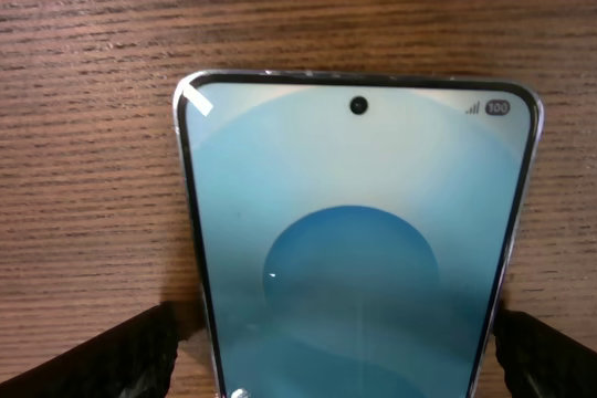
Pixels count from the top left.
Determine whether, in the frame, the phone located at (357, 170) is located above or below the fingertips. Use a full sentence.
The phone located at (357, 170) appears above the fingertips in the frame.

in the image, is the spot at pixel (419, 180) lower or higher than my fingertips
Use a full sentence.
In the image, the spot at pixel (419, 180) appears higher than the fingertips.

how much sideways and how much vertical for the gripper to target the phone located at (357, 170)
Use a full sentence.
To point right at the phone, I need to shift 4 millimeters right and 43 millimeters up.

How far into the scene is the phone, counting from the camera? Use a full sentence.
The distance from the camera to the phone is 80 millimeters.

